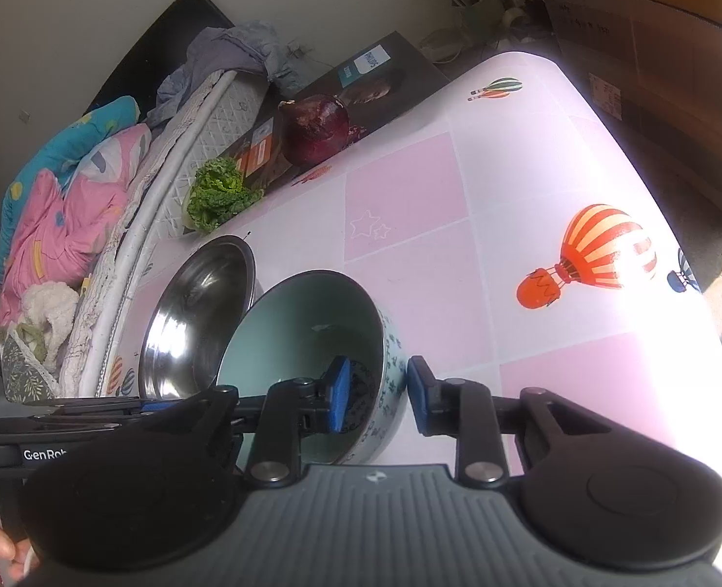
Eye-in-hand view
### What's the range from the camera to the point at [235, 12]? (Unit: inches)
approximately 47.2 inches

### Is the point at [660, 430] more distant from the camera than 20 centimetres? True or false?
false

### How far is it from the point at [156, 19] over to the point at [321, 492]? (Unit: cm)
approximately 193.4 centimetres

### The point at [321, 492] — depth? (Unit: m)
approximately 0.054 metres

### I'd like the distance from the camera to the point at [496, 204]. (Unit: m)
approximately 0.216 metres

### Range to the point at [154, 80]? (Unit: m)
approximately 1.377 metres

